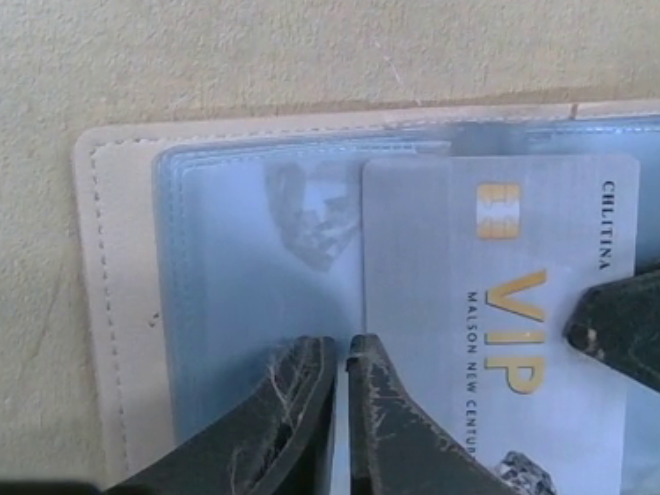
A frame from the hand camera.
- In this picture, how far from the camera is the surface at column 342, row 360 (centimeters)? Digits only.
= 15.8
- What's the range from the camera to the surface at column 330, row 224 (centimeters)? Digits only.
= 15.1
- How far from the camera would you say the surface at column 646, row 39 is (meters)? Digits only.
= 0.165
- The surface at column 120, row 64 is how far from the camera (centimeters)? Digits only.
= 13.5
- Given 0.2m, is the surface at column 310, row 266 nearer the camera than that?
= Yes.
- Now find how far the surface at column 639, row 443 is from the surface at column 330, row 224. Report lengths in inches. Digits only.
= 3.9
